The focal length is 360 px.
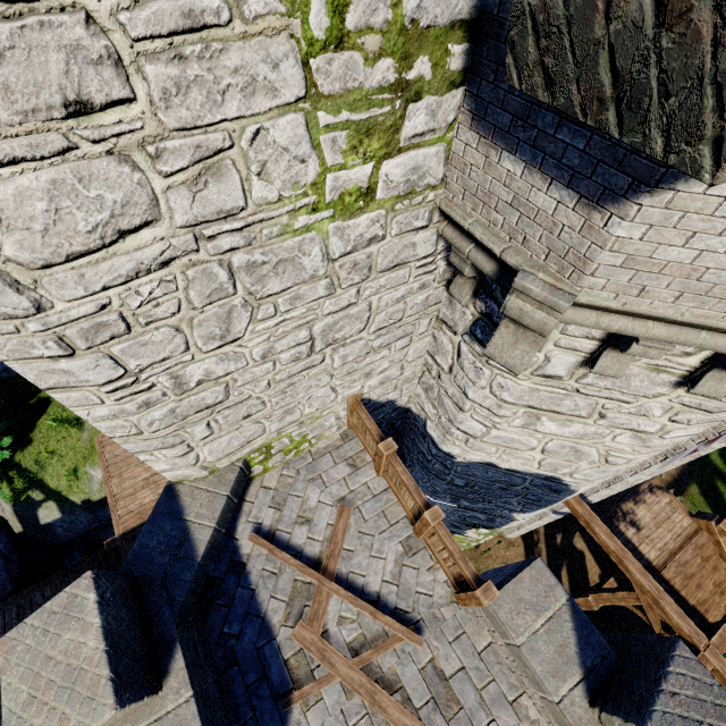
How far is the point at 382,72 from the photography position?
8.36 ft

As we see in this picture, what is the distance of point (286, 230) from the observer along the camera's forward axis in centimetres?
307

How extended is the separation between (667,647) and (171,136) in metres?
6.76

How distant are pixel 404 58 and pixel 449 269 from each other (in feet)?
8.70

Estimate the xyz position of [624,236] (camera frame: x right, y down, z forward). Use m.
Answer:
(1.82, -0.88, 2.53)

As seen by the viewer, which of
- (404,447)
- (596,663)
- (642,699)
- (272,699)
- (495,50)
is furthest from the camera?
(404,447)

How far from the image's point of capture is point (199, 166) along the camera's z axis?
2.36 meters

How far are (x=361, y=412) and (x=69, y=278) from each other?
4.38m

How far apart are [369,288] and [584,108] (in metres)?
2.63

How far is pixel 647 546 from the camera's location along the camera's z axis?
1053 centimetres

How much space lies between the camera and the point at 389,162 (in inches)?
123

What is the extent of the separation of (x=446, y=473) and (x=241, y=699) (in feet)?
17.9

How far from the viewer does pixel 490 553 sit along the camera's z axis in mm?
14922

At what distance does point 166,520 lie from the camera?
516 cm

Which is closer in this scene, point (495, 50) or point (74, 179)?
point (74, 179)

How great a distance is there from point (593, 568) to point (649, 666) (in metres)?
12.9

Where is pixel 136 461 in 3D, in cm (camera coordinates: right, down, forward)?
(-662, 287, 1062)

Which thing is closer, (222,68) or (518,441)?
(222,68)

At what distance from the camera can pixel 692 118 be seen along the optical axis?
1.54 meters

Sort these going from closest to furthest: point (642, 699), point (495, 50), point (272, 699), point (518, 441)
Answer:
point (495, 50), point (642, 699), point (272, 699), point (518, 441)

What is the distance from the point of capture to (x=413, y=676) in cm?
506

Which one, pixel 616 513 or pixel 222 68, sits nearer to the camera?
pixel 222 68

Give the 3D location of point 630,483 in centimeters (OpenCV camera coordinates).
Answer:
(631, 285, 858)
